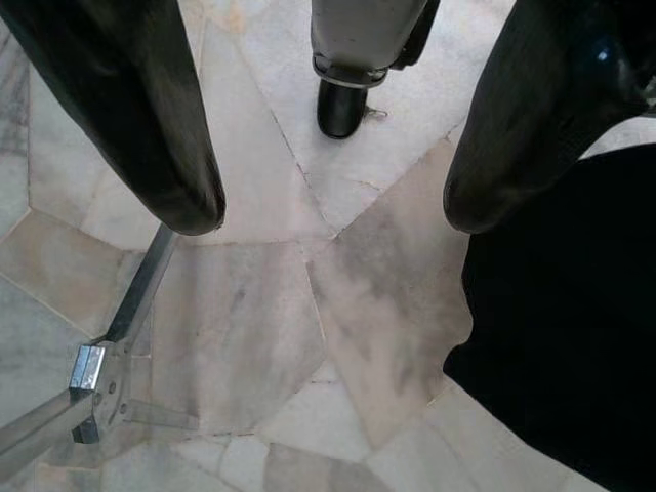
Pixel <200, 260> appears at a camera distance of 63.8 centimeters.
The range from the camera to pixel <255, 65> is 61.3 centimeters.
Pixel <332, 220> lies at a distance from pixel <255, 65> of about 26.2 centimeters.
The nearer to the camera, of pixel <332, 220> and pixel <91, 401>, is pixel <91, 401>.
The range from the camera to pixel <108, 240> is 63.6 centimeters.
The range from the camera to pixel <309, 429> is 65.9 centimeters.
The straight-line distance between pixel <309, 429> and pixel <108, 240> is 44.0 centimeters.
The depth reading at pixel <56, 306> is 64.3 centimeters.
